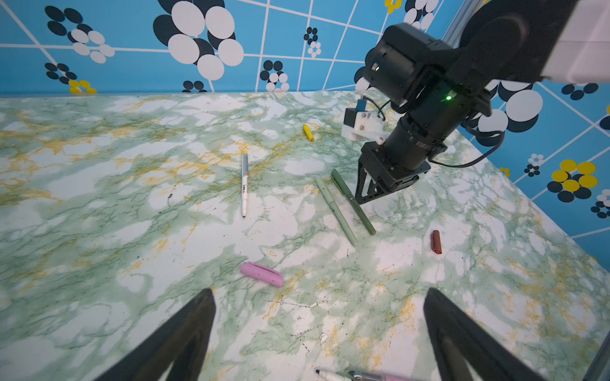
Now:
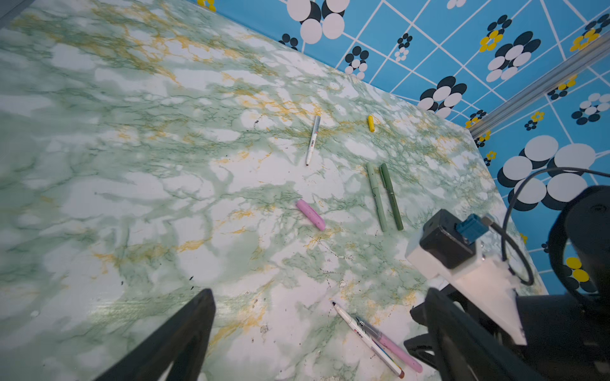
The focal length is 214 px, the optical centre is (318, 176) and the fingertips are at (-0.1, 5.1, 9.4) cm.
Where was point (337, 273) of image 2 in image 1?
[313, 328]
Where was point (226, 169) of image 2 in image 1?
[140, 274]
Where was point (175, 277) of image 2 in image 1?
out of view
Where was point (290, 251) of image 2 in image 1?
[247, 334]
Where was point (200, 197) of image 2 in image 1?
[111, 329]
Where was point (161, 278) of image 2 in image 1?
out of view
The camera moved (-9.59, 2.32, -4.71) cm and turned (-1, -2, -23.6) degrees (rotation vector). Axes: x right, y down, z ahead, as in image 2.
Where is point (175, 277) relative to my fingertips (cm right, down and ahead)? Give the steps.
In image 1: out of view, so can't triangulate
Depth by eye ≈ 23.5 cm
Right of the camera ≈ -15.8 cm
Down from the camera ≈ 10.4 cm
Offset = (right, down, depth) - fingertips = (-15.8, 10.4, 23.5) - (-0.1, 5.1, 9.4) = (-15.7, 5.3, 14.1) cm
Between the fingers? no
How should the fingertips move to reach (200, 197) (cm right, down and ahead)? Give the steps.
In image 1: (111, 329)
Lens distortion: small
With the camera's turn undone = (111, 329) rotated by (1, 2, 23.6) degrees = (86, 229)
Parallax in x = 86 - 200 = -114 px
Pixels from centre = 86 - 318 = -232 px
Depth = (focal length * move right - pixels from centre * move ahead) / parallax = (214 * (-9.59) - (-232) * (-4.71)) / (-114) = (-2052.26 - 1092.72) / (-114) = -3144.98 / (-114) = 27.6 cm
Right of the camera ≈ -15.3 cm
Down from the camera ≈ 2.5 cm
Offset = (right, down, depth) - fingertips = (-15.3, 2.5, 27.6) - (-0.1, 5.1, 9.4) = (-15.2, -2.6, 18.2) cm
Between the fingers? no
